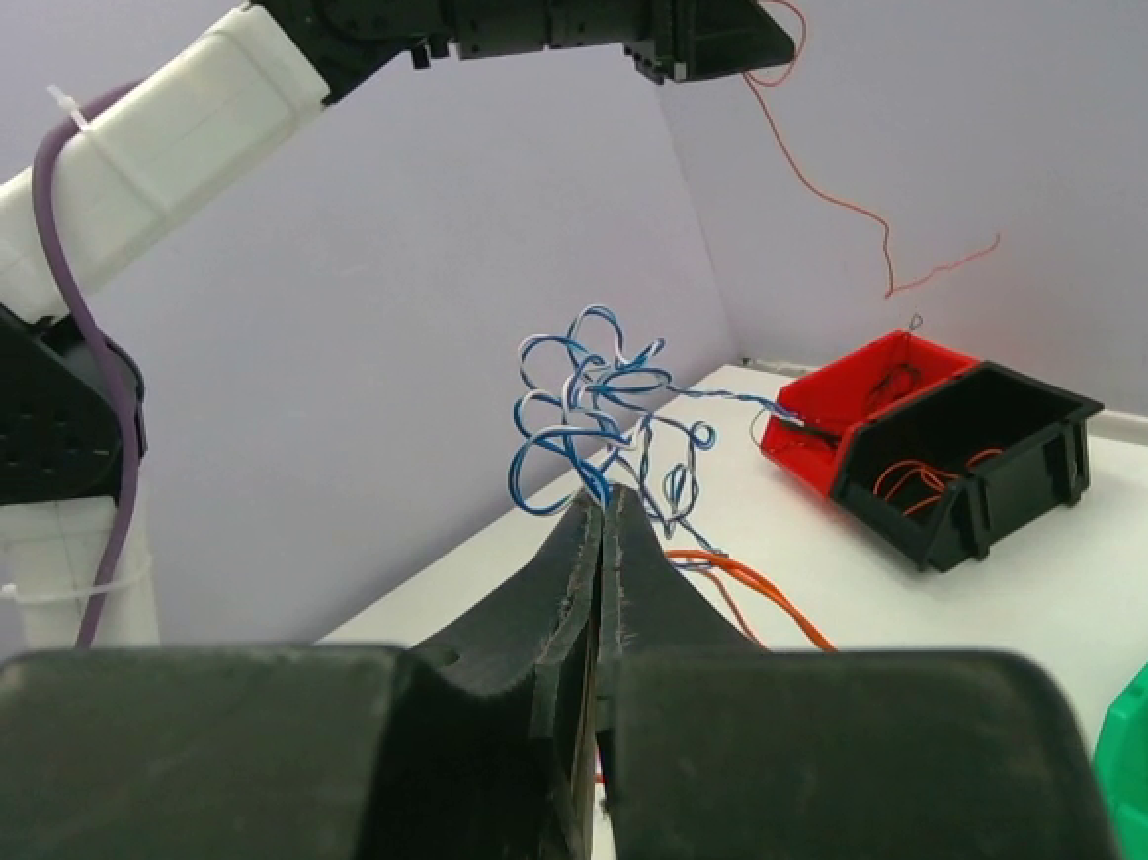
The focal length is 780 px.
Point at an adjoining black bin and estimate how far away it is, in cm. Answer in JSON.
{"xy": [990, 408], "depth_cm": 66.8}
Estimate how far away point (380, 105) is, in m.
0.75
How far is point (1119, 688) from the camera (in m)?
0.46
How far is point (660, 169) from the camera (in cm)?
95.2
